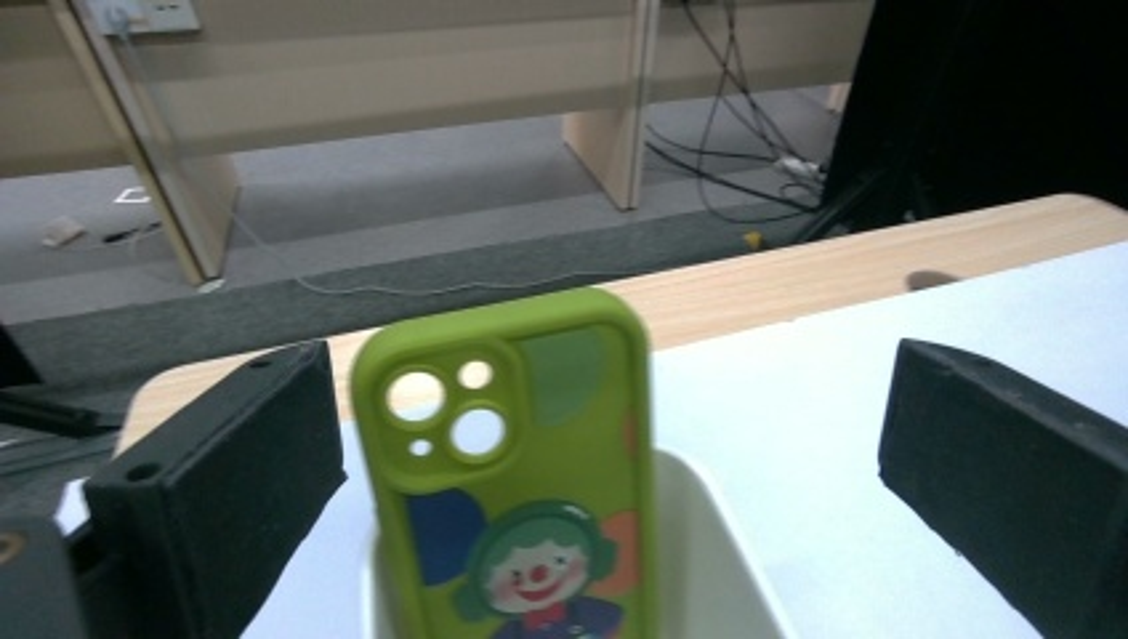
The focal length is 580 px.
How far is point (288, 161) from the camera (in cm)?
209.8
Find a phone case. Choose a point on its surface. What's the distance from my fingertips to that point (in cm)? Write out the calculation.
Where the fingertips would meet: at (611, 358), depth ≈ 11.4 cm
Phone case: at (514, 467), depth ≈ 15.1 cm
Forward = object depth - fingertip depth = 15.1 - 11.4 = 3.7 cm
Right of the fingertips ≈ -2.2 cm
Down from the fingertips ≈ 3.1 cm
Total distance = √(forward² + right² + down²) = √(3.7² + (-2.2)² + 3.1²) = 5.3 cm
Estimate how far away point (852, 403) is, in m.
0.314
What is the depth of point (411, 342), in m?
0.132
